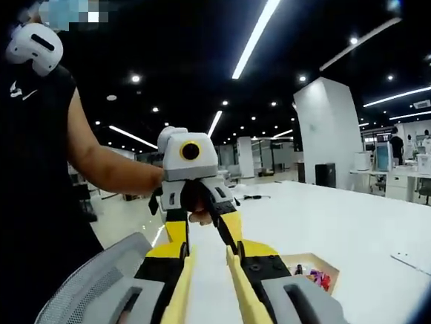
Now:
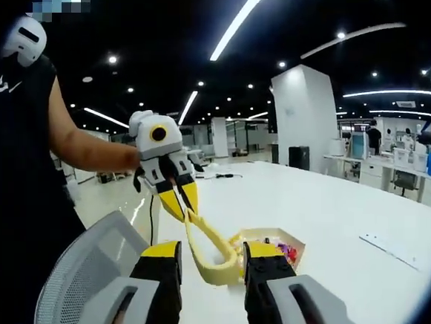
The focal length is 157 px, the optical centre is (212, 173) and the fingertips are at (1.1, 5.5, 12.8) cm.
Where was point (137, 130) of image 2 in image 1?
[166, 145]
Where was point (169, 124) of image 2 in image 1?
[203, 140]
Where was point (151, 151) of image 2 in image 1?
[181, 171]
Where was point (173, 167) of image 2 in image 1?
[208, 192]
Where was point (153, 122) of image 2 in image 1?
[184, 138]
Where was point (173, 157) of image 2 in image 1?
[208, 182]
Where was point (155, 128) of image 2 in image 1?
[186, 144]
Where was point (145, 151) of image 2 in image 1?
[173, 171]
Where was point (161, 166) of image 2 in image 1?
[187, 188]
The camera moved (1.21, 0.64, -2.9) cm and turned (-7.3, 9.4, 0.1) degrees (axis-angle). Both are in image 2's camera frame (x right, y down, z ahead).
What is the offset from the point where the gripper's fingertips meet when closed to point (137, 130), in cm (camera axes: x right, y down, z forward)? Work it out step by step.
Same point in image 1: (166, 145)
Lens distortion: too large to triangulate
Depth ~ 24.1 cm
Right of the camera ~ -13.0 cm
Down from the camera ~ -7.4 cm
From the fingertips = (right, down, depth) - fingertips = (-13.0, -7.4, 24.1) - (1.1, 5.5, 12.8) = (-14.1, -12.9, 11.3) cm
Between the fingers? no
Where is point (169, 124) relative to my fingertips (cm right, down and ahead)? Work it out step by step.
Same point in image 1: (203, 140)
Lens distortion: small
Without the rotation = (203, 140) rotated by (7.3, -9.4, -0.1) degrees = (176, 117)
Shift in x = 176 - 169 = 7 px, too small to triangulate
Depth ~ 23.8 cm
Right of the camera ~ -7.0 cm
Down from the camera ~ -7.9 cm
From the fingertips = (right, down, depth) - fingertips = (-7.0, -7.9, 23.8) - (1.1, 5.5, 12.8) = (-8.1, -13.4, 11.0) cm
Between the fingers? no
